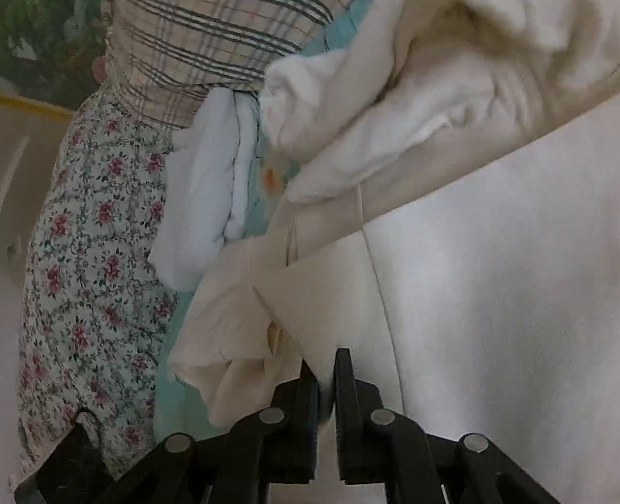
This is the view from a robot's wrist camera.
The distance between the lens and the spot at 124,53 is 356 millimeters.
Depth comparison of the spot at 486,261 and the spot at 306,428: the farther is the spot at 486,261.
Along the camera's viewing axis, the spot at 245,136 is 424 millimeters out.
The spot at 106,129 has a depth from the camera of 546 millimeters.
